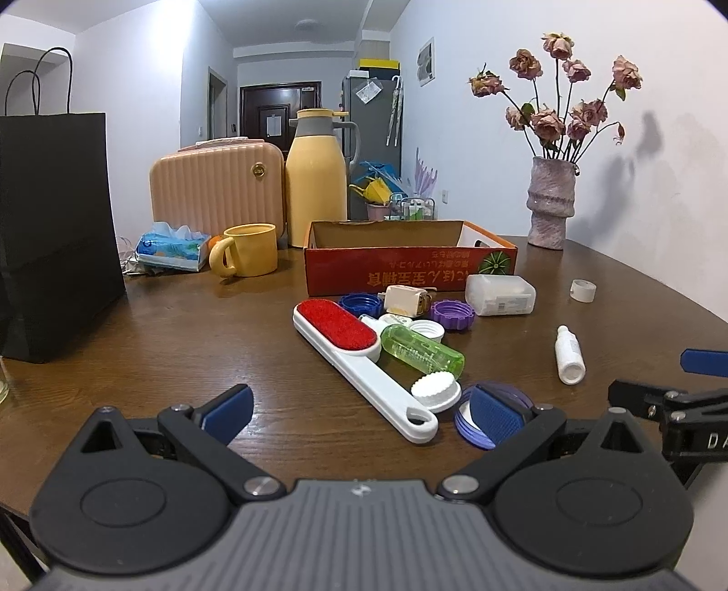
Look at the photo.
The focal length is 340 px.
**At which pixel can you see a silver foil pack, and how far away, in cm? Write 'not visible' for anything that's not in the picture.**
not visible

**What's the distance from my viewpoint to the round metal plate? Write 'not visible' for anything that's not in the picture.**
not visible

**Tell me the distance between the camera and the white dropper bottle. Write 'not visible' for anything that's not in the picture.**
The camera is 28.8 cm from the white dropper bottle.

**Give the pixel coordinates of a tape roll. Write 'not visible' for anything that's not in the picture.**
(x=583, y=290)

